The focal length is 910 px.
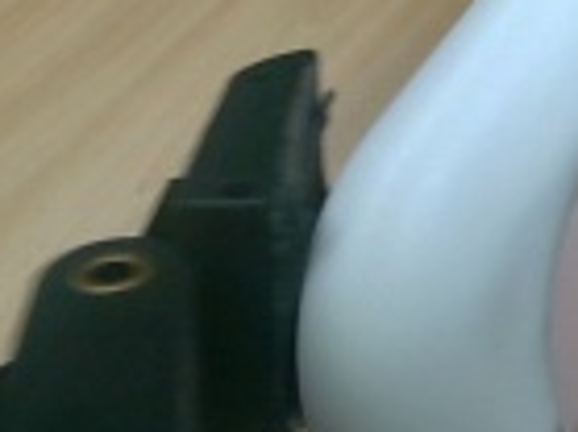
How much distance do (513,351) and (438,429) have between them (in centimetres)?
1.1

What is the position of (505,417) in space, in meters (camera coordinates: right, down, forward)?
(0.022, 0.021, 0.092)

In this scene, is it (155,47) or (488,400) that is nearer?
(488,400)

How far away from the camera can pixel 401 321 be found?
0.086 metres

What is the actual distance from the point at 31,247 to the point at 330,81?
142 mm

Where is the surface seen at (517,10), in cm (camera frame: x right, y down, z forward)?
(2.5, -2.2, 9.4)

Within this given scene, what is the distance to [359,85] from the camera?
401mm

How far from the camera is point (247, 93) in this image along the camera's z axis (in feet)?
0.343

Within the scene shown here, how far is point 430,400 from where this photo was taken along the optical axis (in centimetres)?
8.8

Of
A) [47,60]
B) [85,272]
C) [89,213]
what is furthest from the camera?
[47,60]

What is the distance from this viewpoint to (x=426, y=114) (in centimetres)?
9.2

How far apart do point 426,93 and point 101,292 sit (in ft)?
0.126

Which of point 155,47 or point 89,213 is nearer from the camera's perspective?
point 89,213

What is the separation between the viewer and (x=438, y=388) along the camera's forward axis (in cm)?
8.8

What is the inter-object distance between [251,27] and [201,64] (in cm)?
3.1

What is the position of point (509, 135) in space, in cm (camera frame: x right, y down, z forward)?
(2.2, -0.8, 9.0)

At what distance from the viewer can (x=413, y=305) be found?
0.087 m

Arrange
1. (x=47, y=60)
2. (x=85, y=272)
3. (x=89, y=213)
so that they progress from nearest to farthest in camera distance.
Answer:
(x=85, y=272)
(x=89, y=213)
(x=47, y=60)

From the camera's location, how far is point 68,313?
0.075 metres

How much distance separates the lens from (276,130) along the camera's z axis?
0.316 feet

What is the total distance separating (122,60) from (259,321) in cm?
34.4
